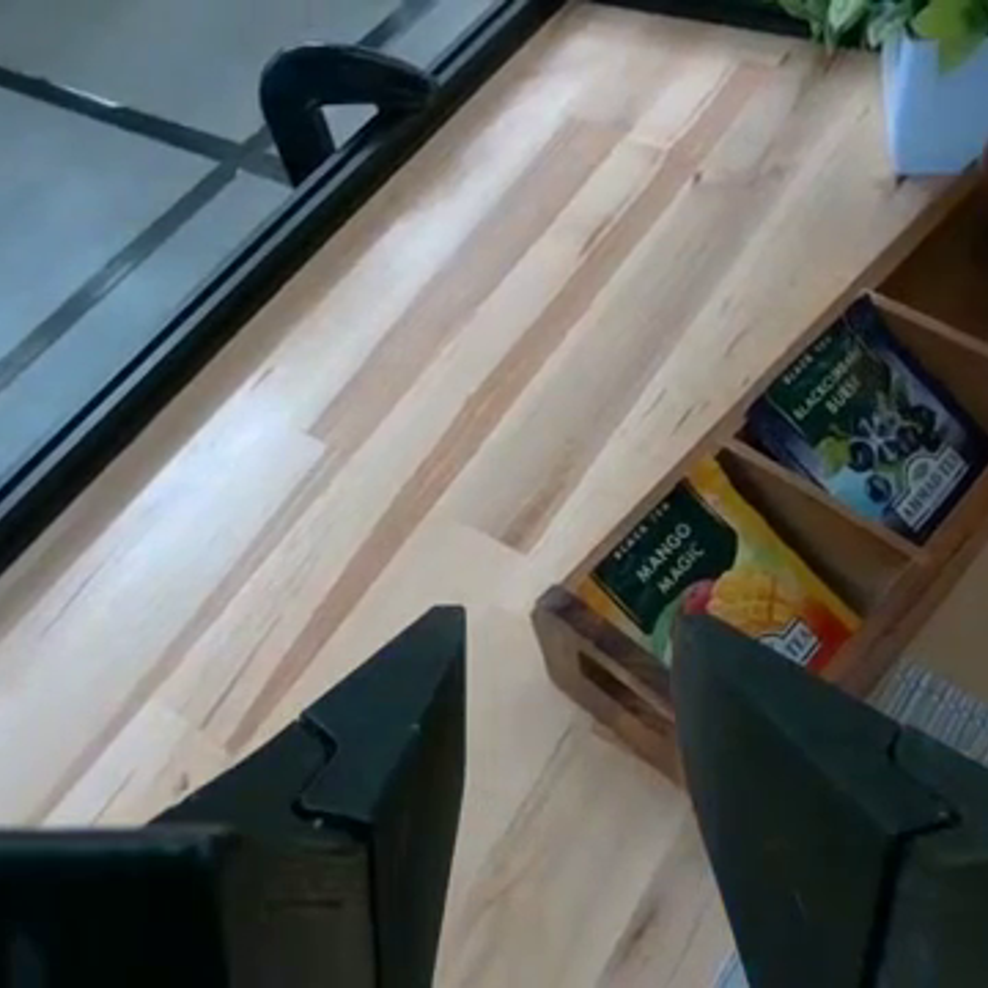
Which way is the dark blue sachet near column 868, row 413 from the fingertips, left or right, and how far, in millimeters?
Relative to the jaws, the side-to-side position of the dark blue sachet near column 868, row 413 is 106 millimeters to the right.
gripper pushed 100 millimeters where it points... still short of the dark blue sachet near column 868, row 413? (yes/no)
yes
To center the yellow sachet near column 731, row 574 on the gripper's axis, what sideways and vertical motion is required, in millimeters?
Aligning the claw with the yellow sachet near column 731, row 574 in the tool frame takes 56 millimeters to the right and 54 millimeters down.
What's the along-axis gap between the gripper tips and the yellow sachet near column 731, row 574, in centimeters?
The yellow sachet near column 731, row 574 lies ahead of the gripper tips, along the gripper axis, by 14.3 centimeters.
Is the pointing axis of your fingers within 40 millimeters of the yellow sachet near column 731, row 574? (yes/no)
no
